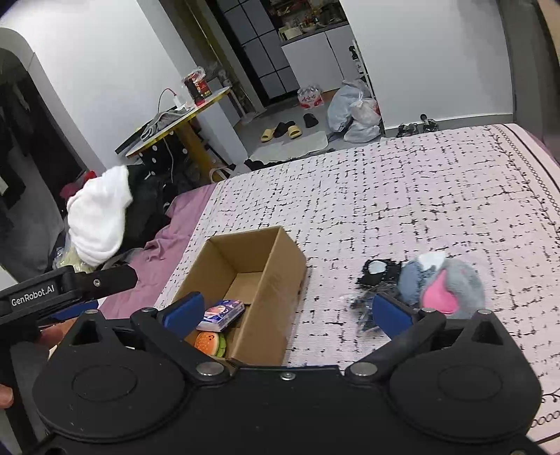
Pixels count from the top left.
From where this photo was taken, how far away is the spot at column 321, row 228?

About 489mm.

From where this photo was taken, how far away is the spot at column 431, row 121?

About 1217mm.

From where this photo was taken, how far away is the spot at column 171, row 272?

About 618mm.

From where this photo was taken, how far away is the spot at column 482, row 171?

About 399mm.

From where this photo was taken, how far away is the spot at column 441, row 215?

About 384mm.

